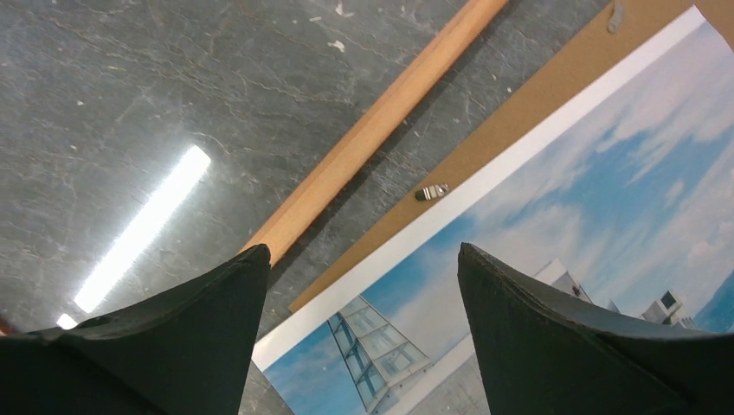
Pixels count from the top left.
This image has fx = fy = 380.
What's the spacing between the jaw tips and the small metal clip near (432,192)? 3.9 in.
Distance from the end of the fingers to the brown board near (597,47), please. 9.5 in.
